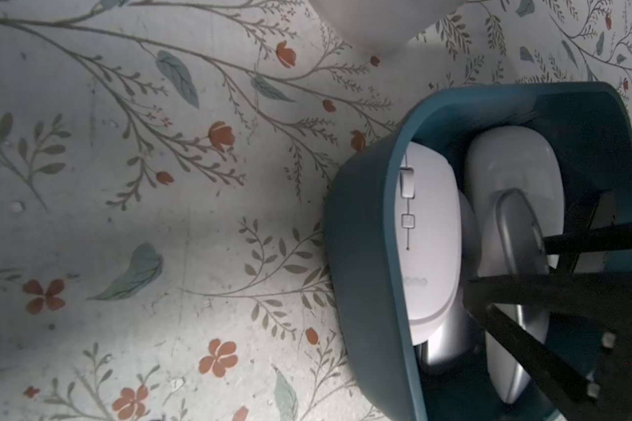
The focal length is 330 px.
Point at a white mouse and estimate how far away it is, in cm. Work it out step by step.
Pixel: (428, 199)
Edges: (419, 144), (439, 327)
Size in pixels = √((439 - 419)² + (327 - 144)²) = 184 px
Physical size ≈ 8.5 cm
Distance = focal length · physical size / size in pixels = 330 · 8.5 / 184 = 15.2 cm
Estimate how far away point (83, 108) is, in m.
0.123
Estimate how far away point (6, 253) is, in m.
0.112
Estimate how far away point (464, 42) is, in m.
0.238
